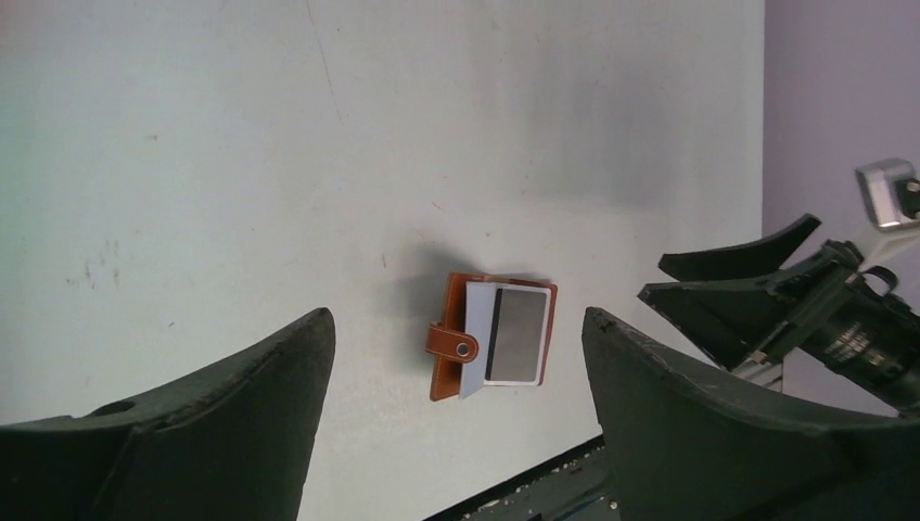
What is the real-world size of the dark grey card at its longest? Answer in a sentence. The overall length of the dark grey card works out to 0.084 m.
